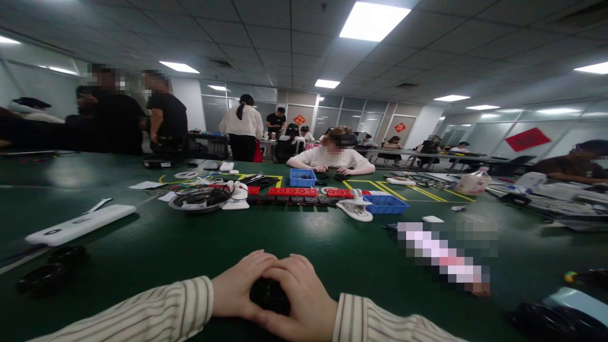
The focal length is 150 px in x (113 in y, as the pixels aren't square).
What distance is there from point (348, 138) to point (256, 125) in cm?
146.8

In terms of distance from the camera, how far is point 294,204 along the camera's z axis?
54.3 centimetres

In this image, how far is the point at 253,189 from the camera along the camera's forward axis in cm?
58.6

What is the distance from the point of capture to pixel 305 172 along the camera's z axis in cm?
89.2

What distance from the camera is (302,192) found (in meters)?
0.593

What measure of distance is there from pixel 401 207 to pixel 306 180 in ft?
1.306

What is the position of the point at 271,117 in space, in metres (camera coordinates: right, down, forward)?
(-0.715, -1.753, 3.515)

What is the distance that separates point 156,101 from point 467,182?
2.711 meters

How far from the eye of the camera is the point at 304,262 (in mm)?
247

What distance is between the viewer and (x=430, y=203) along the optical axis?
0.685 metres

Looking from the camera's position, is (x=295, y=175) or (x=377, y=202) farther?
(x=295, y=175)

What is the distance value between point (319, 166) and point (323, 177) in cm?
10.8

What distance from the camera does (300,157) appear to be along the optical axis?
3.798 feet

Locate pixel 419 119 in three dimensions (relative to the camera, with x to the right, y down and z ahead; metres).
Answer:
(4.797, -2.912, 6.014)

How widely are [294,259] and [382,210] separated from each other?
16.57 inches

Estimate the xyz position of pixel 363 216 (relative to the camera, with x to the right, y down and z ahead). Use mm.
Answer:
(212, 197, 505)

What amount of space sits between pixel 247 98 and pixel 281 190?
1969mm

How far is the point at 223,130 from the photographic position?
2046 millimetres

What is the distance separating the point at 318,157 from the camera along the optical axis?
1.171 m
